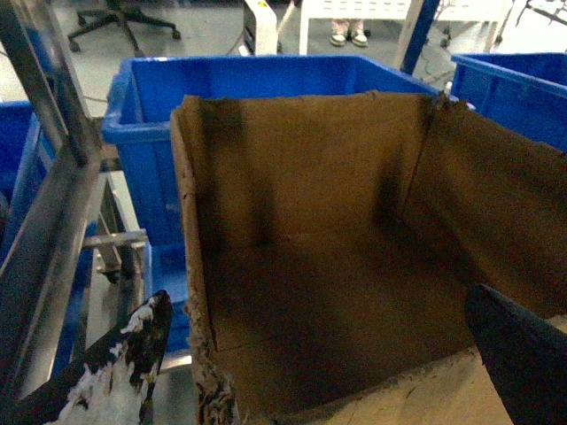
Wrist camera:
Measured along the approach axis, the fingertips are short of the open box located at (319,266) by 0.28 m.
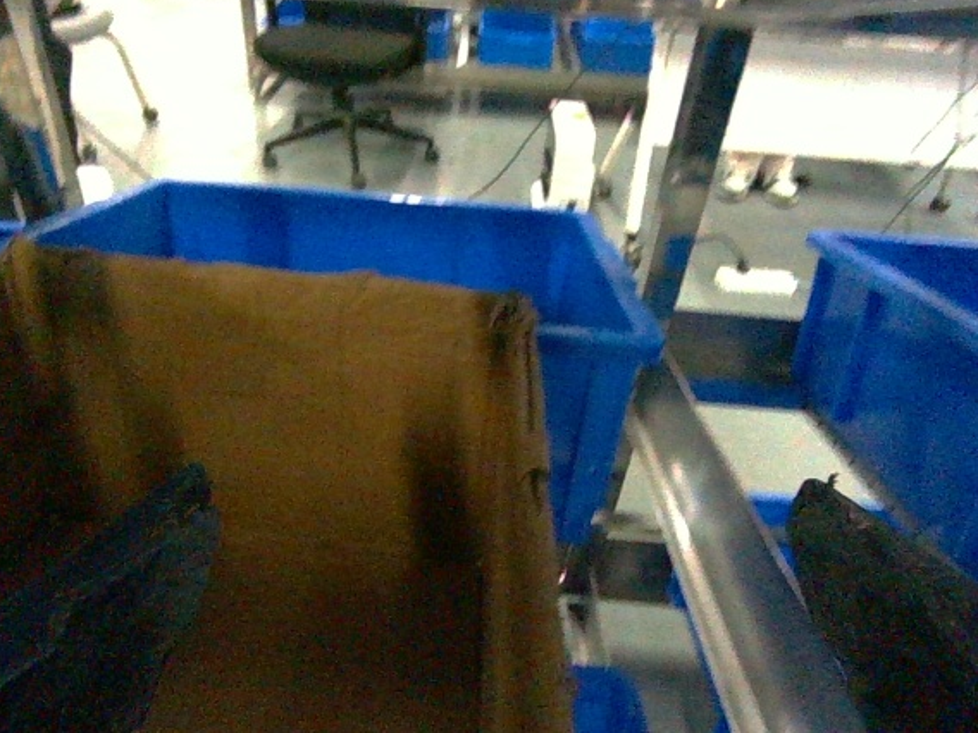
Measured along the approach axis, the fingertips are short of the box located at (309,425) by 0.25 m.
